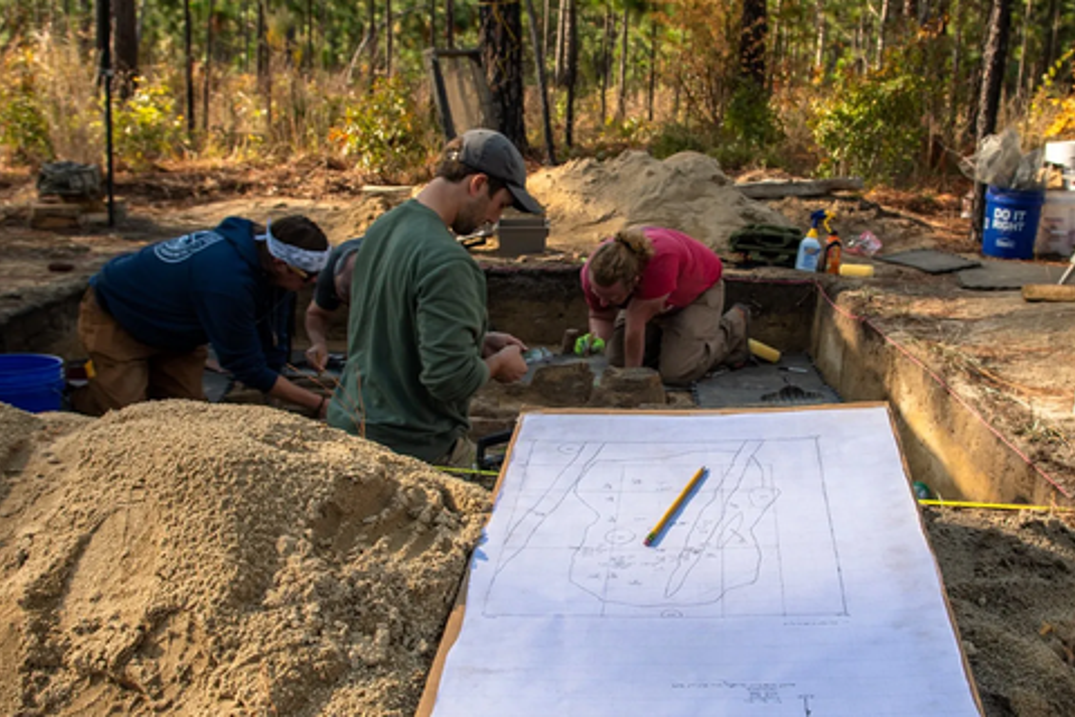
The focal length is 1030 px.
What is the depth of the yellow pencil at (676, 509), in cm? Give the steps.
Opposite edges: (706, 468), (645, 546)
Real span across the view ≈ 21.2 cm
Apparent span = sqrt((706 - 645)^2 + (546 - 468)^2) = 99 px
Distance from the camera = focal length * real span / apparent span = 1030 * 21.2 / 99 = 220.6 cm
